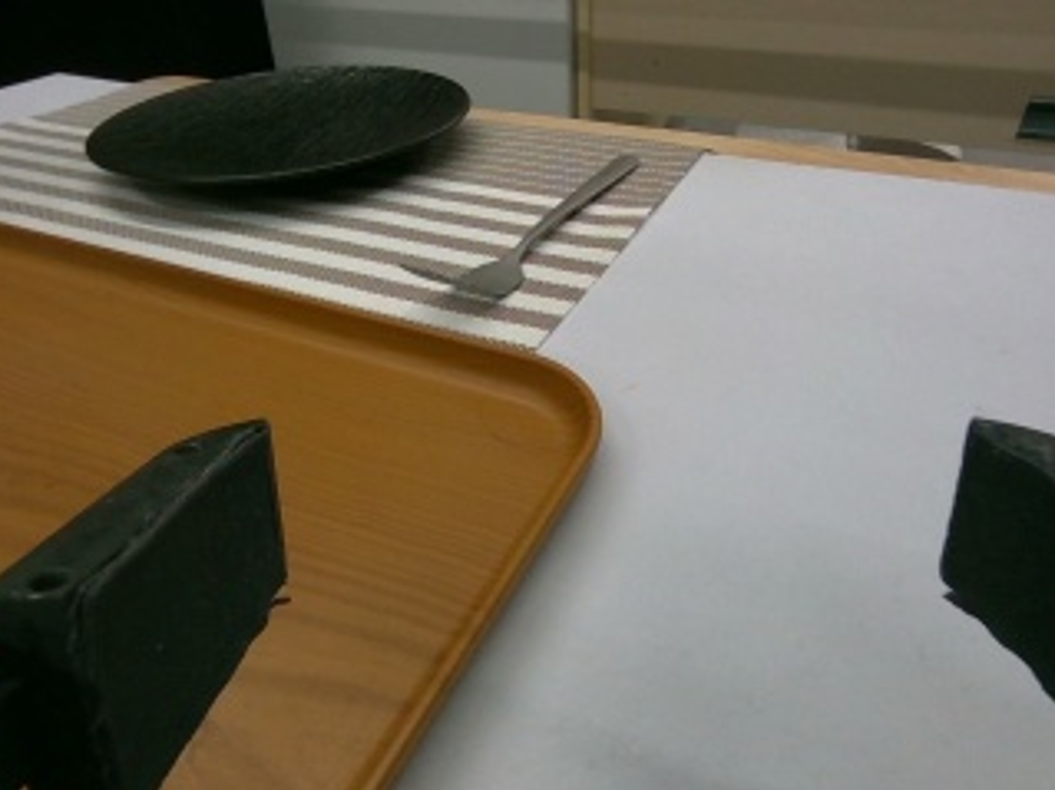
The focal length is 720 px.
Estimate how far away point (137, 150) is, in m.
0.385
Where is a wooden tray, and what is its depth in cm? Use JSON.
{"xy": [51, 355], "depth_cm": 25.0}
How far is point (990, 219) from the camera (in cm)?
32.4
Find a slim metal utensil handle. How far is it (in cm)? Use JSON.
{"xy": [623, 163], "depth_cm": 38.3}
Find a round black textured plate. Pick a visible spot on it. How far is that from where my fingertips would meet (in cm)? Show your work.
Where the fingertips would meet: at (604, 451), depth ~ 11.2 cm
Round black textured plate: at (319, 120), depth ~ 43.5 cm
Ahead = object depth - fingertip depth = 43.5 - 11.2 = 32.3 cm
Right of the fingertips ~ -14.7 cm
Down from the fingertips ~ -17.7 cm
Total distance = sqrt(ahead**2 + right**2 + down**2) = sqrt(32.3**2 + (-14.7)**2 + (-17.7)**2) = 39.7 cm
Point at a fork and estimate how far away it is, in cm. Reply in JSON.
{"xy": [494, 279], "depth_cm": 28.8}
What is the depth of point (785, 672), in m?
0.150
